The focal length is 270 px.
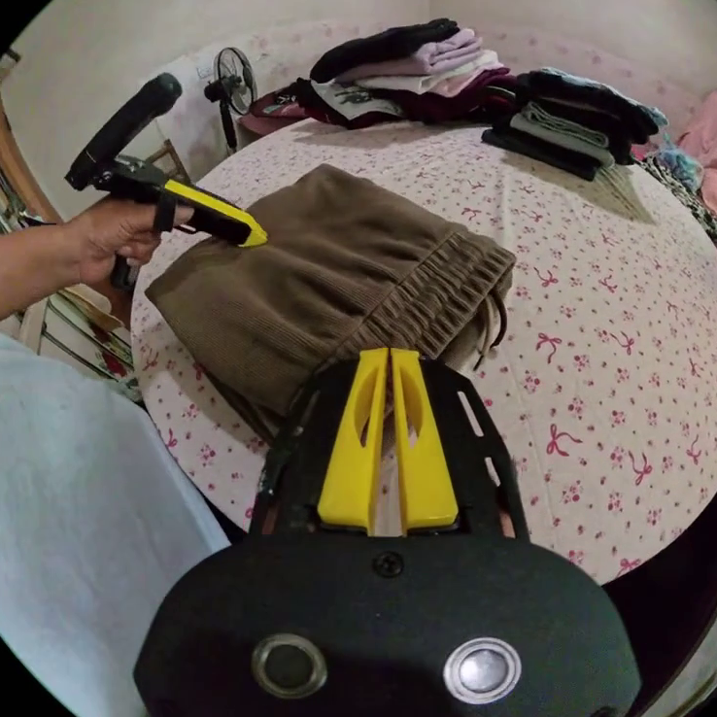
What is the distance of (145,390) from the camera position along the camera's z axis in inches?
10.36

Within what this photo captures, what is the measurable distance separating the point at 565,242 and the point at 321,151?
0.524m

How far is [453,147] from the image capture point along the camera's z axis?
1.429ft

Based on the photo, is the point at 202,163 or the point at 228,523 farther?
the point at 202,163

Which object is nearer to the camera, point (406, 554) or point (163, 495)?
point (406, 554)

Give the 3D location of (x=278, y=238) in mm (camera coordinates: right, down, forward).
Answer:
(-81, -118, 251)

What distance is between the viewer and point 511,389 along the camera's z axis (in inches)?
7.79

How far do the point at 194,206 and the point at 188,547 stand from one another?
0.954ft

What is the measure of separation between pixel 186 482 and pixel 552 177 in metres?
0.691

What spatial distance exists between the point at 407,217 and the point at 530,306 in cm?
14.7

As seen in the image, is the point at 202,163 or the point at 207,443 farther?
the point at 202,163

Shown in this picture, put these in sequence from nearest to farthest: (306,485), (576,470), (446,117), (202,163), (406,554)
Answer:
1. (406,554)
2. (306,485)
3. (576,470)
4. (446,117)
5. (202,163)

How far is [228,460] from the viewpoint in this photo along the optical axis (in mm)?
211

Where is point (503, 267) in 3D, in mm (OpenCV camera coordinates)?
(109, -69, 181)

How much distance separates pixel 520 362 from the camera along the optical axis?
0.678 ft

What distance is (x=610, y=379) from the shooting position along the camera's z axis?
181 mm

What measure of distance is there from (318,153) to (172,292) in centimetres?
46.5

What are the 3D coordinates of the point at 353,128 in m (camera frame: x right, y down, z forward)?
(-0.027, -0.570, 0.540)

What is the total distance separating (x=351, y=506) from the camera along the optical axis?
0.062 metres

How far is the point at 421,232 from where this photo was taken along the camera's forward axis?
20.9 cm

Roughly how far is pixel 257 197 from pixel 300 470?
50.3 cm

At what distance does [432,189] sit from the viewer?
35.2 cm

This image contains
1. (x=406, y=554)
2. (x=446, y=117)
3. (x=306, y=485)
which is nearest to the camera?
(x=406, y=554)
